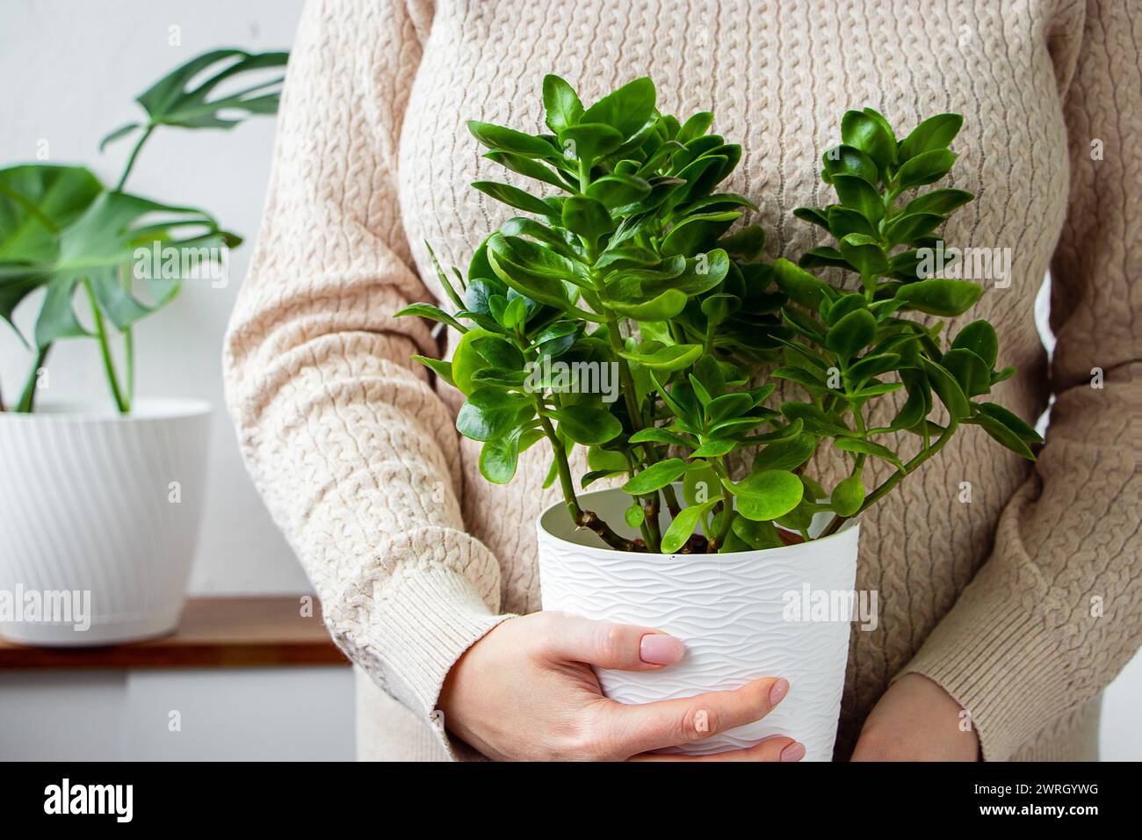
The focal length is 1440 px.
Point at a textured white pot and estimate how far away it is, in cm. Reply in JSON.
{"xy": [712, 619], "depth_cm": 63.9}
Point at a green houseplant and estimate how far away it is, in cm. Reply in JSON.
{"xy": [709, 368], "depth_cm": 62.8}
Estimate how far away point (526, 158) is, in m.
0.621
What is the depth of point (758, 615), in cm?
63.9
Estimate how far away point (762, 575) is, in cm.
63.3
